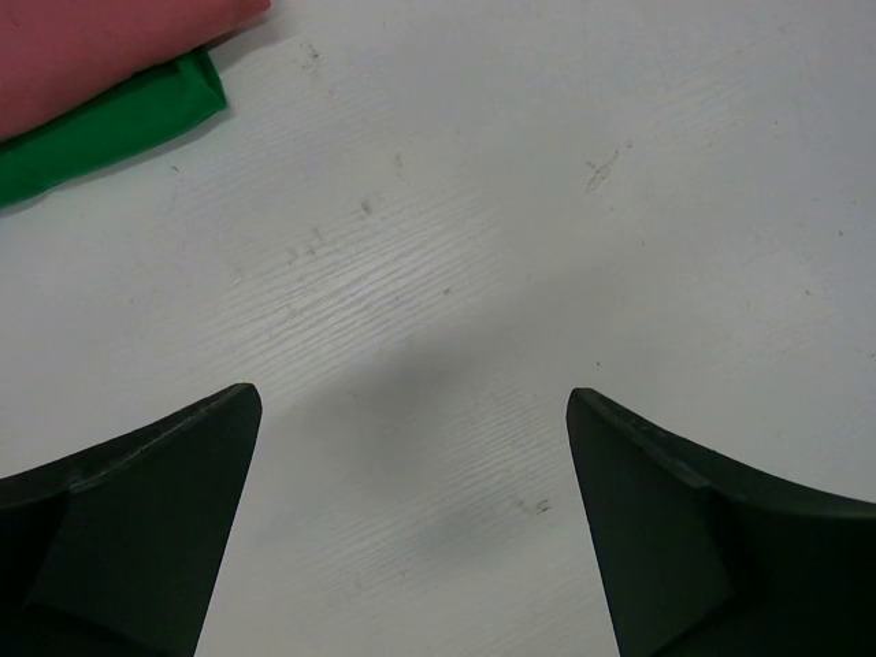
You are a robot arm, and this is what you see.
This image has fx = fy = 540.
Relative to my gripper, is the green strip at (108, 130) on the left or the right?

left

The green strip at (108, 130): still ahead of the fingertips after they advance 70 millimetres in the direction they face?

Yes

